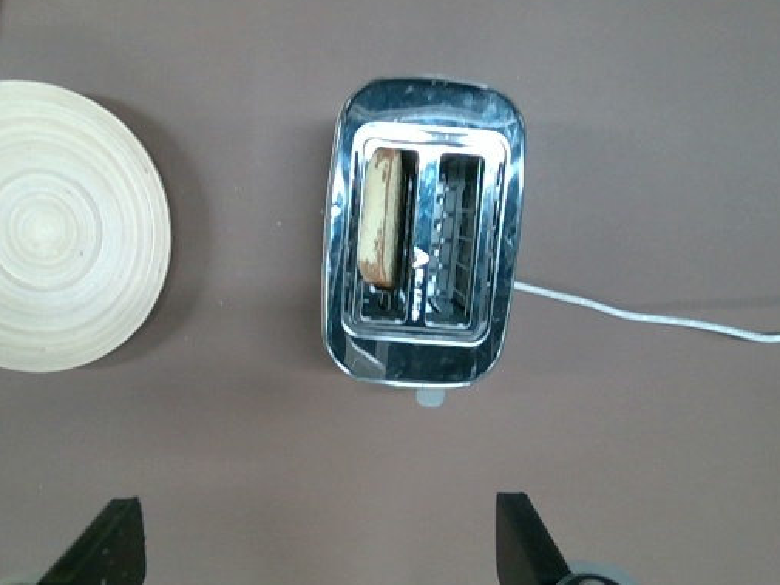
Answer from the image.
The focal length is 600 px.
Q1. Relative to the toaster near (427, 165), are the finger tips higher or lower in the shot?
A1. lower

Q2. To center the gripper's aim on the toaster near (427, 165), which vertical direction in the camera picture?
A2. up

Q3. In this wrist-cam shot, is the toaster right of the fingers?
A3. yes

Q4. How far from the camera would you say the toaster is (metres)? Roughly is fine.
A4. 0.47 meters

